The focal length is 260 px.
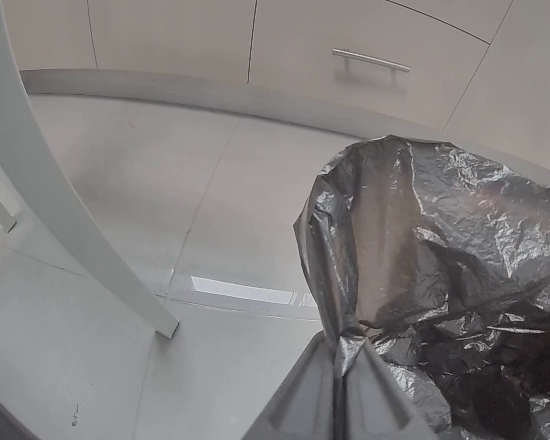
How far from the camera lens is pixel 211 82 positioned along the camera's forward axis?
1.722 ft

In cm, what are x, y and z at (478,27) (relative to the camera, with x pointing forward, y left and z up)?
(29.7, -35.8, 36.2)

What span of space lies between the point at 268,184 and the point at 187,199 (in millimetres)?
148

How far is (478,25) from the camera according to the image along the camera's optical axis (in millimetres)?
295

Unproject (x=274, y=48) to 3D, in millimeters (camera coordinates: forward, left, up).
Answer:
(432, 14, 324)

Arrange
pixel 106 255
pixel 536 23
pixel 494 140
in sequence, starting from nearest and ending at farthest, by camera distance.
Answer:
pixel 106 255 → pixel 536 23 → pixel 494 140

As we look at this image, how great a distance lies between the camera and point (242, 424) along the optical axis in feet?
0.83

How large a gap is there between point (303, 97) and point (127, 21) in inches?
16.30

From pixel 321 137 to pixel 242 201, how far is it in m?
0.28

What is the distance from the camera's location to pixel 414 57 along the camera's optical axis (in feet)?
1.26

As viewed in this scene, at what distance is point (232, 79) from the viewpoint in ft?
1.63

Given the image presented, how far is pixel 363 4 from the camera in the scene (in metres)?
0.33

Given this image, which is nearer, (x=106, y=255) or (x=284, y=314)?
(x=106, y=255)

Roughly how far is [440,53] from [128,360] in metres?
0.70

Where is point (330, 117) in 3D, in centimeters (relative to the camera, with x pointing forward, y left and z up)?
(57.1, -12.6, 24.5)

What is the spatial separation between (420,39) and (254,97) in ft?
1.23

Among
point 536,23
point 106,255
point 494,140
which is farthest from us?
point 494,140

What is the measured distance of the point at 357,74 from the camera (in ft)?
1.44

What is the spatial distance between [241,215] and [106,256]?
28.1cm

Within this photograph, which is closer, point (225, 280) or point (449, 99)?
point (225, 280)

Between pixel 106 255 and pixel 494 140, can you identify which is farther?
pixel 494 140

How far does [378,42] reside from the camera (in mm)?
382

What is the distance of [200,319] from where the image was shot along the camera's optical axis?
33.0 cm
